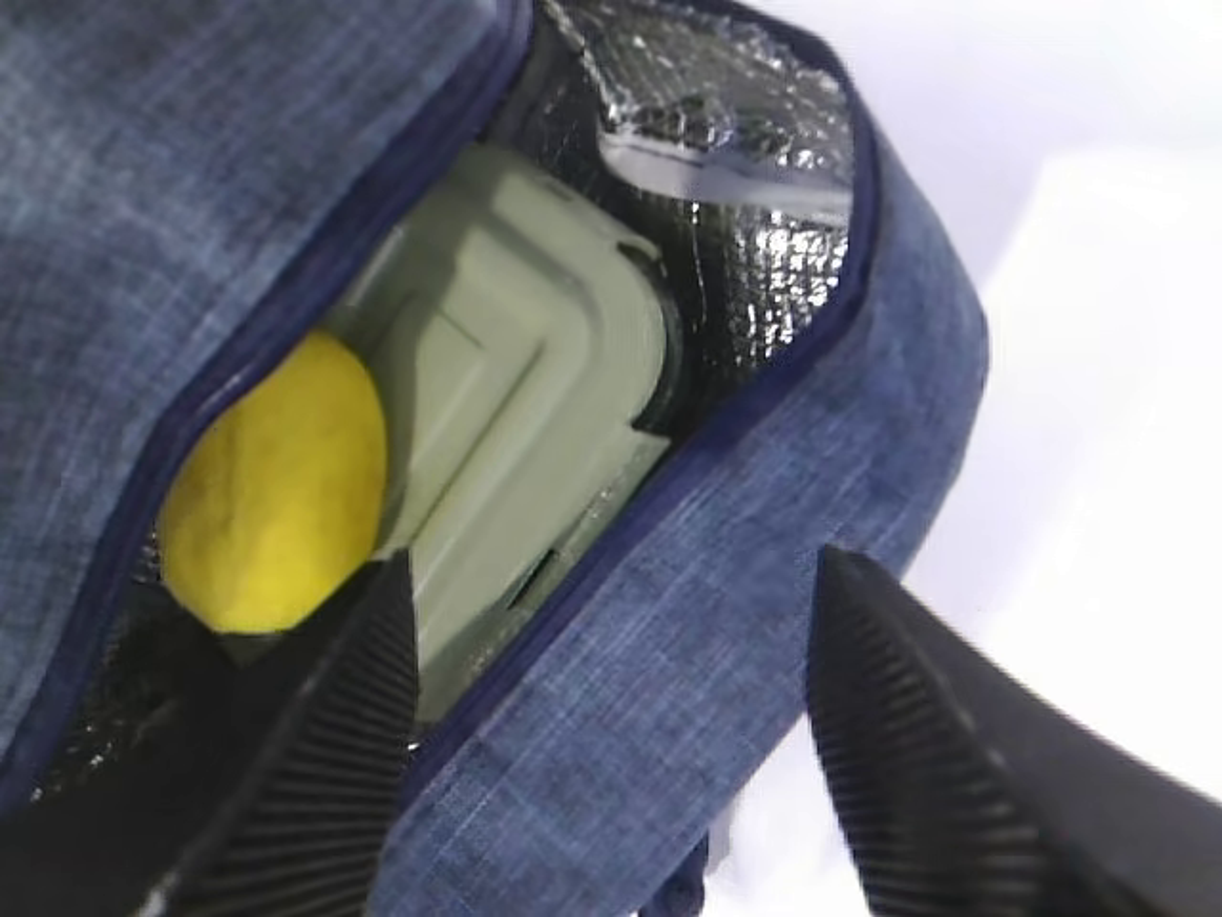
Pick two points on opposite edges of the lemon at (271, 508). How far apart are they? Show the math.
Real size ≈ 6.0 cm
Edges: (179, 601), (379, 401)
Apparent size = √((379 - 179)² + (601 - 401)²) = 283 px
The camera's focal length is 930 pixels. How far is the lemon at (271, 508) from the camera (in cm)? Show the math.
Depth = focal length · real size / apparent size = 930 · 6.0 / 283 = 19.7 cm
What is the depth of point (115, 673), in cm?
26.7
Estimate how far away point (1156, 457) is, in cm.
21.5
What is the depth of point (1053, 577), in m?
0.222
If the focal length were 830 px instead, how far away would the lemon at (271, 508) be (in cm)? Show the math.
Depth = focal length · real size / apparent size = 830 · 6.0 / 283 = 17.6 cm
